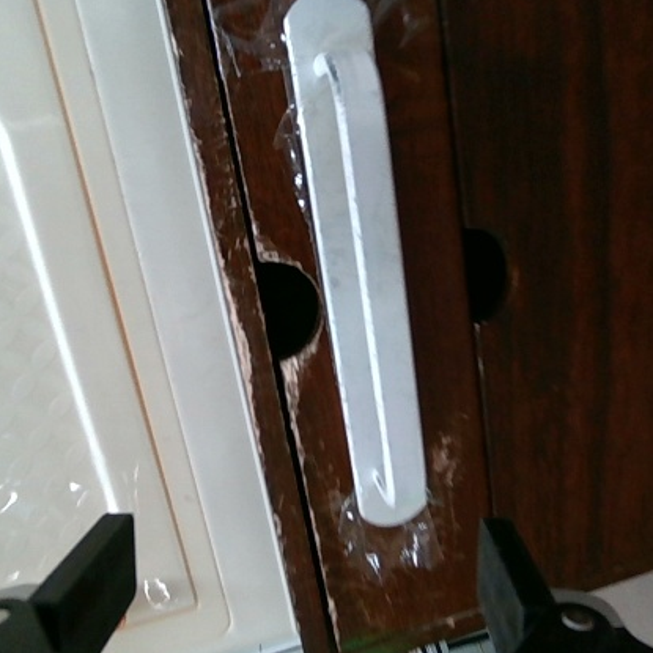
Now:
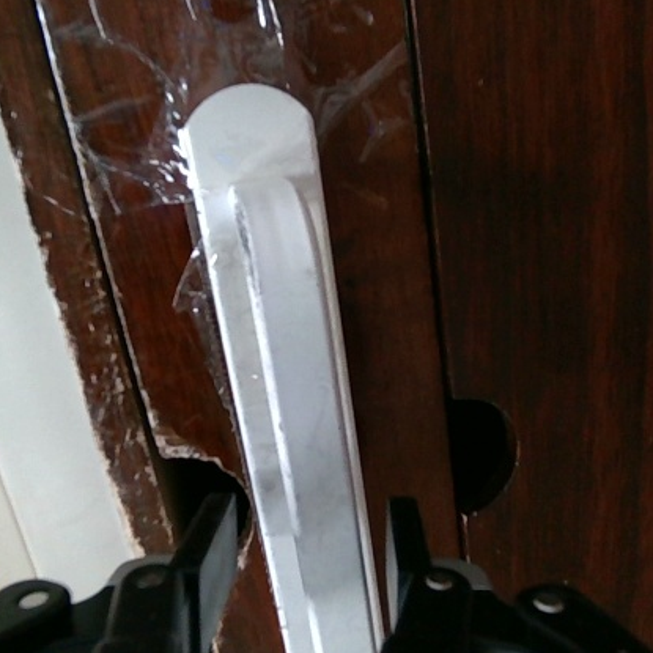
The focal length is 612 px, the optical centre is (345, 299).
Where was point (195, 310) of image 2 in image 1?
[288, 148]
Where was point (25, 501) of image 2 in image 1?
[159, 299]
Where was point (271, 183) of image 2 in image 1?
[343, 54]
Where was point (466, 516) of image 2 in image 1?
[478, 325]
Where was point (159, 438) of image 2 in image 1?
[259, 244]
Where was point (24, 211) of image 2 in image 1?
[175, 76]
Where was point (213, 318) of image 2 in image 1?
[300, 153]
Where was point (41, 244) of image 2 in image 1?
[186, 98]
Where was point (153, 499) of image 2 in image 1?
[253, 293]
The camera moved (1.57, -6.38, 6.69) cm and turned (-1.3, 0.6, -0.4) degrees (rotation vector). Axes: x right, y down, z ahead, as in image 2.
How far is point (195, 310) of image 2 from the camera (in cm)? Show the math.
Match in image 1: (288, 148)
Lens distortion: small
With the camera's turn undone = (288, 148) rotated by (1.3, -0.6, 0.4) degrees = (282, 133)
Disparity in y = 133 - 310 = -177 px
Pixels from centre = 133 - 299 = -166 px
Depth = (focal length × move down - pixels from centre × move ahead) / disparity = (612 × (-6.38) - (-166) × 6.69) / (-177) = (-3904.56 - (-1110.54)) / (-177) = -2794.02 / (-177) = 15.8 cm
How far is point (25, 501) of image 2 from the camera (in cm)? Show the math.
Match in image 1: (159, 299)
Lens distortion: small
With the camera's turn undone = (159, 299) rotated by (1.3, -0.6, 0.4) degrees = (152, 284)
Disparity in y = 284 - 501 = -217 px
Pixels from centre = 284 - 299 = -15 px
Depth = (focal length × move down - pixels from centre × move ahead) / disparity = (612 × (-6.38) - (-15) × 6.69) / (-217) = (-3904.56 - (-100.35)) / (-217) = -3804.21 / (-217) = 17.5 cm
